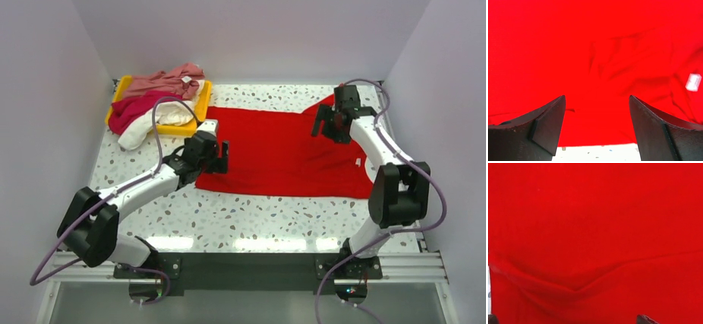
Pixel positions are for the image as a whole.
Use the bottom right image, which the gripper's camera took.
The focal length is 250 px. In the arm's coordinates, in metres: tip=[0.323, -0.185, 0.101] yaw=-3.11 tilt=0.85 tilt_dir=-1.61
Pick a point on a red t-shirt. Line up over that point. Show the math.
Red t-shirt: at (627, 220)
Going straight down, the gripper lands at: (562, 307)
Offset right in the picture ≈ 0.063 m
Offset up in the picture ≈ 0.083 m
Picture right, in the arm's axes = (cos(yaw), sin(yaw)) = (cos(-3.11), sin(-3.11)) = (-1.000, -0.032)
Picture up, in the arm's axes = (-sin(yaw), cos(yaw)) = (0.032, -1.000)
Move = offset right · picture right + offset up · picture up = 0.063 · (-1.000, -0.032) + 0.083 · (0.032, -1.000) = (-0.060, -0.085) m
New position = tip + move = (0.323, -0.185) + (-0.060, -0.085) = (0.263, -0.270) m
Distance to move = √((-0.060)² + (-0.085)²) = 0.104 m
Already lined up (within 0.02 m)? 0.104 ≥ 0.02, so no
